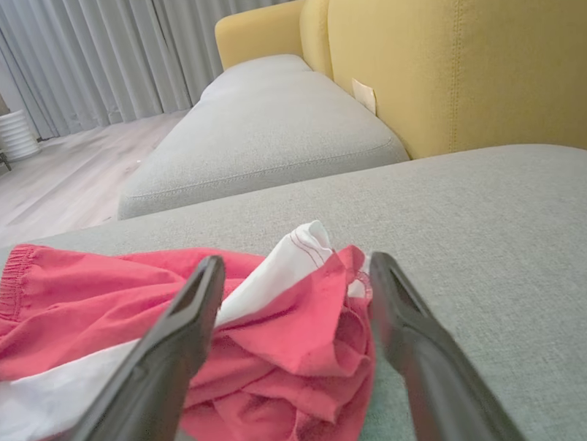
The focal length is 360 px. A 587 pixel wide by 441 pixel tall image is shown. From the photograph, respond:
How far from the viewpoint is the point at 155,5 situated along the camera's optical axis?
10.831 feet

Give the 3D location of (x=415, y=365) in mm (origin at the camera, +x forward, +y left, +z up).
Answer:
(75, -26, -31)

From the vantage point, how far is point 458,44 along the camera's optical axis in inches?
20.31

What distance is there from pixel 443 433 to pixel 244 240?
0.273 m

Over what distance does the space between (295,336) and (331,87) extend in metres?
1.057

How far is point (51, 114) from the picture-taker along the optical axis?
3.620m

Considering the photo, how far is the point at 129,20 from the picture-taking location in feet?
10.913

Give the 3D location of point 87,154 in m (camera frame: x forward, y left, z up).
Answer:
(2.683, 1.536, 0.491)

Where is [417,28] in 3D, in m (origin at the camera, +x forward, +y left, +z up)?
(0.594, -0.201, 0.312)

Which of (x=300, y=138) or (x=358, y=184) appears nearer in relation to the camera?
(x=358, y=184)

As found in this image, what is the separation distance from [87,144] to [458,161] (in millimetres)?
3259

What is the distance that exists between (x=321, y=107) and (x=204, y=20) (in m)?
3.132

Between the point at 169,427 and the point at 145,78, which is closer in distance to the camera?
the point at 169,427

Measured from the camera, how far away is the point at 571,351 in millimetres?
181

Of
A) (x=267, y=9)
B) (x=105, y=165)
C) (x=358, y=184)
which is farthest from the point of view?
(x=267, y=9)

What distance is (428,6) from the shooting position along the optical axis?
0.545 metres

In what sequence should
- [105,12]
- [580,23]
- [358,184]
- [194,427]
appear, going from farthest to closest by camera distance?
[105,12]
[580,23]
[358,184]
[194,427]

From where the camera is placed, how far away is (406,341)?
0.079m

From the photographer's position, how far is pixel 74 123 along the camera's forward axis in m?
3.678

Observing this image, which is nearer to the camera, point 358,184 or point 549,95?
point 358,184

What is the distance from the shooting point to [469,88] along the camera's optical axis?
0.535 m

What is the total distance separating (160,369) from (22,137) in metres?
3.748

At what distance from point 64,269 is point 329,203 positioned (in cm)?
23.7
